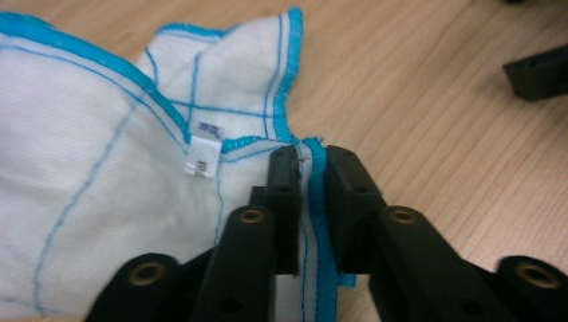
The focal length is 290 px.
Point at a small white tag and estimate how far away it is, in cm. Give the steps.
Location: (204, 149)
Edge pixels: (190, 147), (220, 153)
Apparent span = sqrt((220 - 190)^2 + (153 - 147)^2) = 31 px
Physical span: about 1.4 cm
Depth = focal length * physical span / apparent span = 290 * 1.4 / 31 = 13.1 cm
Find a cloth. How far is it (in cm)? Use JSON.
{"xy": [103, 203], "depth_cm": 9.8}
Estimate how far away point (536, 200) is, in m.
0.123
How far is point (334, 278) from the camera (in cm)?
9.8
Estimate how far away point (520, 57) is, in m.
0.157
